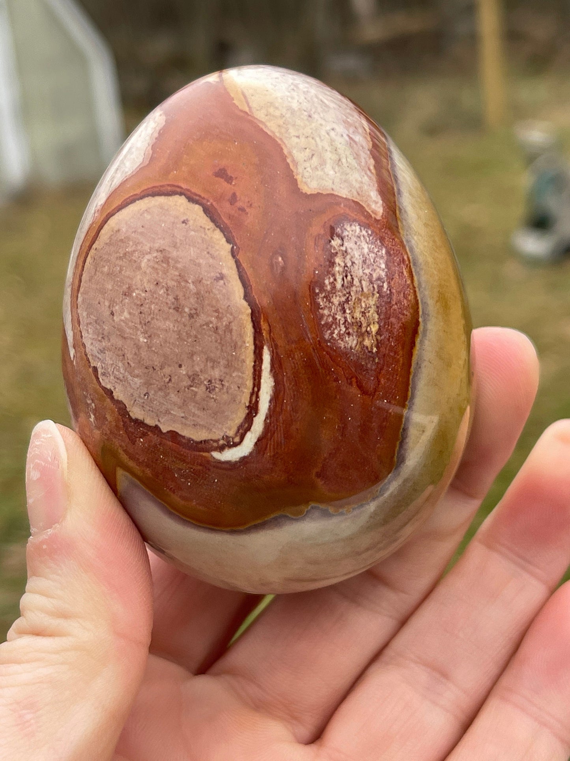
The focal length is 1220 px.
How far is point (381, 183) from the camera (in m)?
0.18
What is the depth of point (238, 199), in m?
0.17
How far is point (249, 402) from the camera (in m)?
0.17
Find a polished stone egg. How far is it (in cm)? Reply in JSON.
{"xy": [268, 336], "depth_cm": 17.1}
